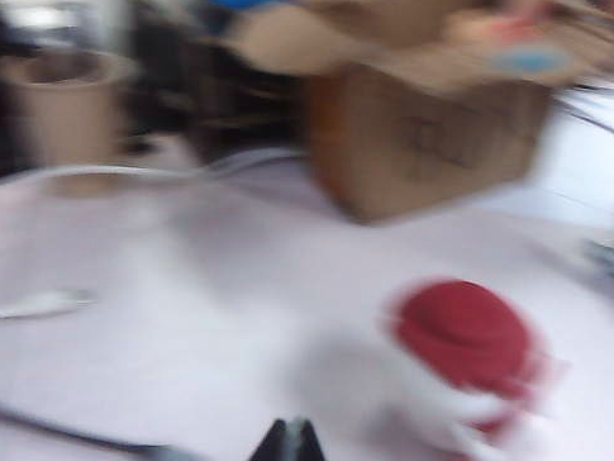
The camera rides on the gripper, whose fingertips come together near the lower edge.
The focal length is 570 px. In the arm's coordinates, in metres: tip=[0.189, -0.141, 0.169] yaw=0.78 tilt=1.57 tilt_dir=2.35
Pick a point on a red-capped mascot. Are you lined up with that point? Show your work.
Red-capped mascot: pixel (461, 347)
Spot straight below the gripper: below the image
Gap right in the image ≈ 0.056 m
Gap up in the image ≈ 0.112 m
Image right, in the arm's axes = (cos(yaw), sin(yaw)) = (cos(0.78), sin(0.78)) = (0.711, 0.703)
Image up, in the arm's axes = (-sin(yaw), cos(yaw)) = (-0.703, 0.711)
Move = gap right × image right + gap up × image up = 0.056 × (0.711, 0.703) + 0.112 × (-0.703, 0.711) = (-0.039, 0.119) m
Target = tip + move = (0.189, -0.141) + (-0.039, 0.119) = (0.150, -0.022) m
Length of the move = √((-0.039)² + 0.119²) = 0.125 m
Lined up (within 0.02 m)? 0.125 ≥ 0.02, so no
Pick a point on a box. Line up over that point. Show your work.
Box: pixel (442, 146)
Spot straight below the gripper: below the image
Gap right in the image ≈ 0.076 m
Gap up in the image ≈ 0.323 m
Image right, in the arm's axes = (cos(yaw), sin(yaw)) = (cos(0.78), sin(0.78)) = (0.711, 0.703)
Image up, in the arm's axes = (-sin(yaw), cos(yaw)) = (-0.703, 0.711)
Move = gap right × image right + gap up × image up = 0.076 × (0.711, 0.703) + 0.323 × (-0.703, 0.711) = (-0.173, 0.283) m
Target = tip + move = (0.189, -0.141) + (-0.173, 0.283) = (0.016, 0.142) m
Length of the move = √((-0.173)² + 0.283²) = 0.332 m
Already lined up (within 0.02 m)? 0.332 ≥ 0.02, so no
